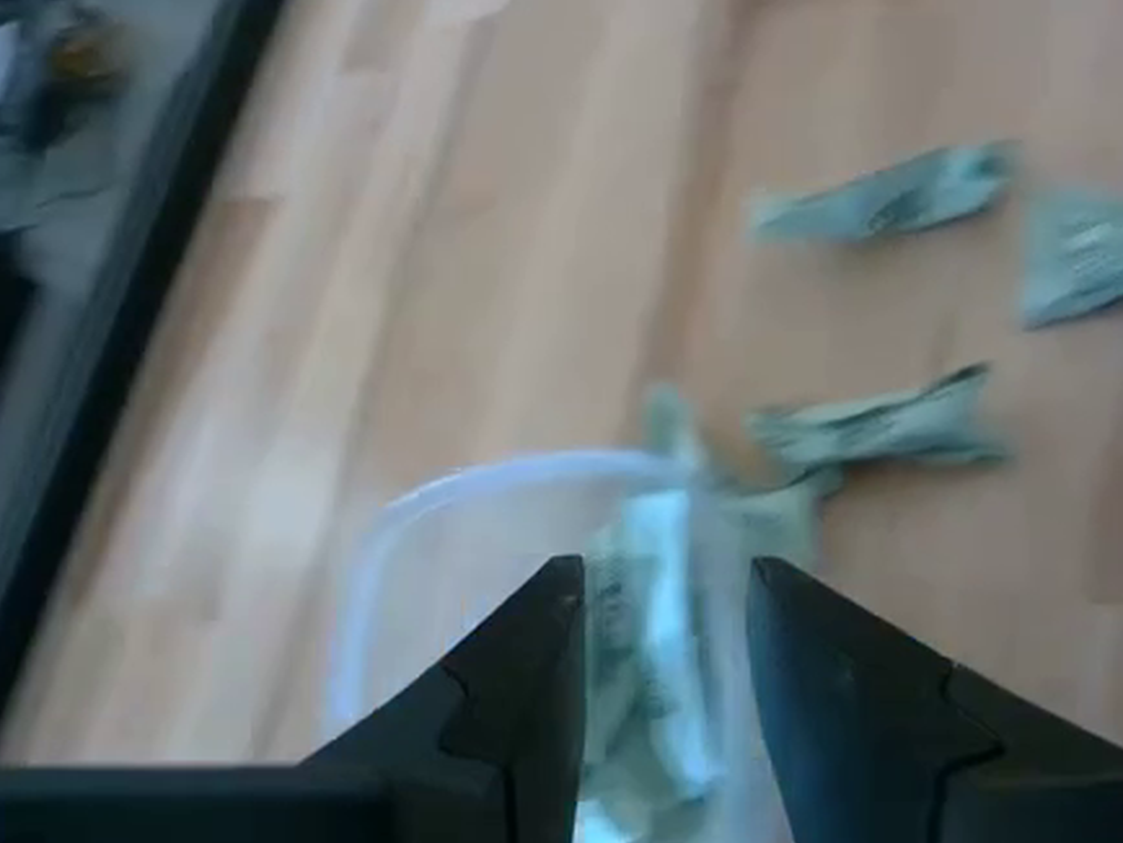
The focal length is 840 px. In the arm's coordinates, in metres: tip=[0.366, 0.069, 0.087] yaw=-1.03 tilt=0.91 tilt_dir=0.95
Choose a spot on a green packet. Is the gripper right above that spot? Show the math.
Green packet: at (927, 192)
Where the gripper would land: (818, 693)
Error right in the image ≈ 0.042 m
Error up in the image ≈ 0.102 m
Image right, in the arm's axes = (cos(yaw), sin(yaw)) = (cos(-1.03), sin(-1.03)) = (0.515, -0.857)
Image up, in the arm's axes = (-sin(yaw), cos(yaw)) = (0.857, 0.515)
Move = error right * image right + error up * image up = 0.042 * (0.515, -0.857) + 0.102 * (0.857, 0.515) = (0.109, 0.017) m
New position = tip + move = (0.366, 0.069) + (0.109, 0.017) = (0.475, 0.086) m
Length of the move = sqrt(0.109^2 + 0.017^2) = 0.110 m
Lined up (within 0.02 m)? 0.110 >= 0.02, so no
